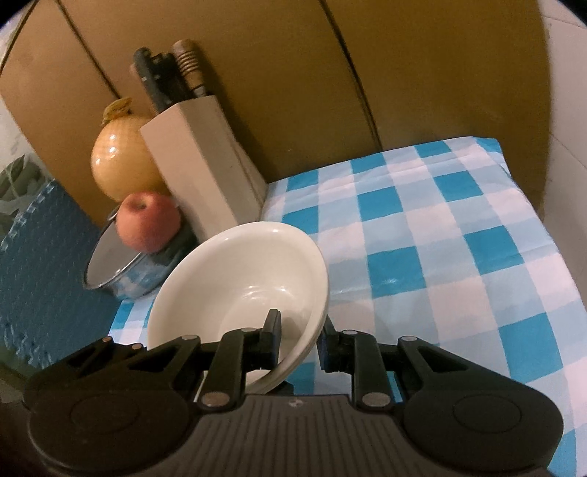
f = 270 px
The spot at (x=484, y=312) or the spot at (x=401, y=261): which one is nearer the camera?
spot at (x=484, y=312)
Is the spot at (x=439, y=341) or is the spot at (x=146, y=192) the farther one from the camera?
spot at (x=146, y=192)
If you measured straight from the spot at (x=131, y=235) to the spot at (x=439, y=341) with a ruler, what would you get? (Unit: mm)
345
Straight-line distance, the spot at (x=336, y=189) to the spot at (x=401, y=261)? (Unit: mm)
172
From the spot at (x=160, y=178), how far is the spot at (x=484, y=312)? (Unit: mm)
420
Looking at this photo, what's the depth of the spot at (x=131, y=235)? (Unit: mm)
289
